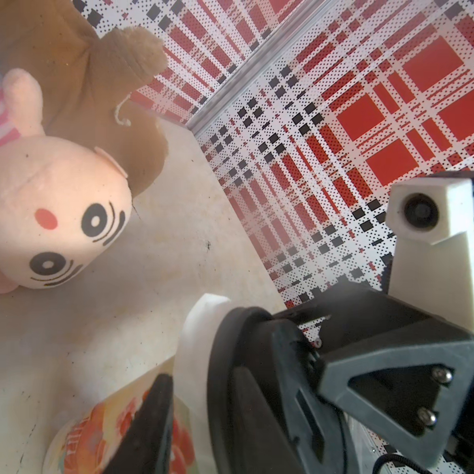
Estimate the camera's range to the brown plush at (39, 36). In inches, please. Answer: 8.2 inches
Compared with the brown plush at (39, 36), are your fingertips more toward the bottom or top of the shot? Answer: bottom
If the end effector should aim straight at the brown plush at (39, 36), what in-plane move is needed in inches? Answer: left by 4.9 inches and up by 4.9 inches
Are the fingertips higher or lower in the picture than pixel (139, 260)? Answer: lower
